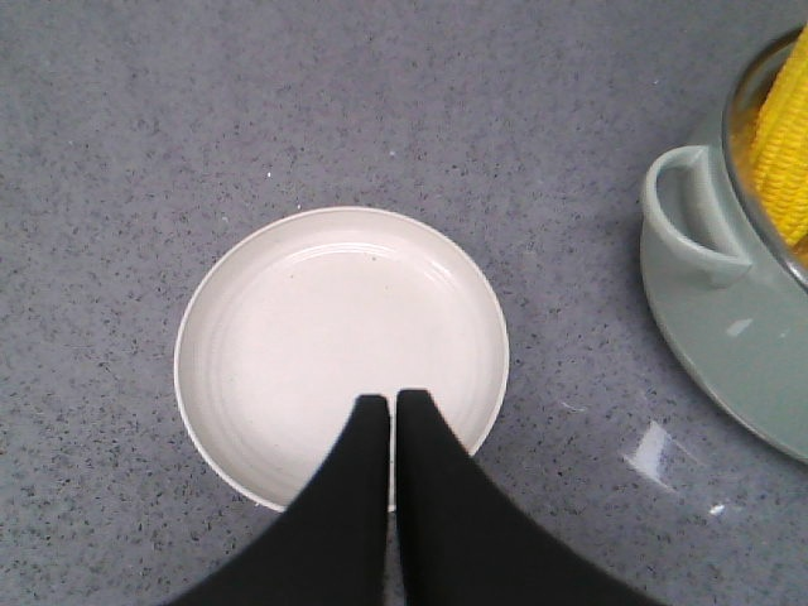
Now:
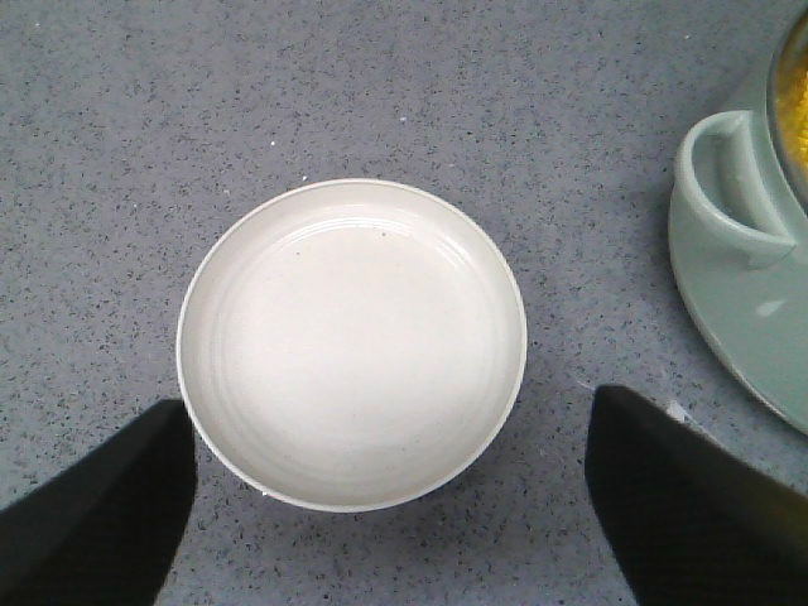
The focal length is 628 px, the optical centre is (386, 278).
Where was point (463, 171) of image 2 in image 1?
[449, 201]
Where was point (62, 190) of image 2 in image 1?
[66, 216]
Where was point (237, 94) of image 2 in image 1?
[236, 129]
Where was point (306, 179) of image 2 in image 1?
[300, 208]
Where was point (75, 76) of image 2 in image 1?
[82, 111]
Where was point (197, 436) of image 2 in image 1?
[193, 449]
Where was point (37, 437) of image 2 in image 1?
[35, 450]
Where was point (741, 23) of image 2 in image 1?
[706, 69]
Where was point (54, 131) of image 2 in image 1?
[61, 162]
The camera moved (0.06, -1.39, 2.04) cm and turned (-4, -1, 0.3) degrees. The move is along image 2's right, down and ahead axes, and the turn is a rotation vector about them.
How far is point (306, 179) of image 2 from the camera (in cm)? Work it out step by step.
In image 1: (300, 208)
Lens distortion: small
Corrected for the turn = (300, 208) rotated by (4, 1, -0.3) degrees = (310, 164)
Shift in y = 164 - 179 = -15 px
Pixels from centre = 164 - 278 = -114 px
Depth = (focal length * move down - pixels from centre * move ahead) / shift = (628 * (-1.39) - (-114) * 2.04) / (-15) = (-872.92 - (-232.56)) / (-15) = -640.36 / (-15) = 42.7 cm
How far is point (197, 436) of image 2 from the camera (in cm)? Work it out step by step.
In image 1: (193, 449)
Lens distortion: small
Corrected for the turn = (193, 449) rotated by (4, 1, -0.3) degrees = (209, 403)
Shift in y = 403 - 436 = -33 px
Pixels from centre = 403 - 278 = 125 px
Depth = (focal length * move down - pixels from centre * move ahead) / shift = (628 * (-1.39) - 125 * 2.04) / (-33) = (-872.92 - 255) / (-33) = -1127.92 / (-33) = 34.2 cm
